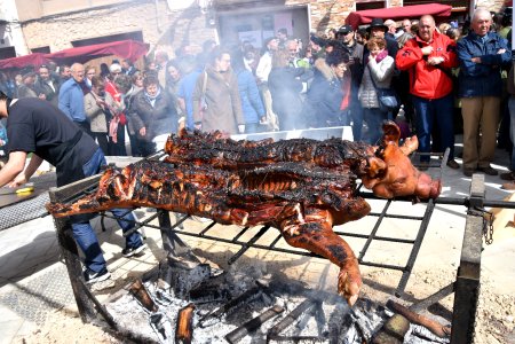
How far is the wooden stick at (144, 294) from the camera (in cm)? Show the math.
Opposite edges: (132, 283), (156, 311)
Real size ~ 33.6 cm
Apparent size = sqrt((156 - 132)**2 + (311 - 283)**2) = 37 px
Focal length ~ 390 px
Distance = focal length * real size / apparent size = 390 * 33.6 / 37 = 354.2 cm
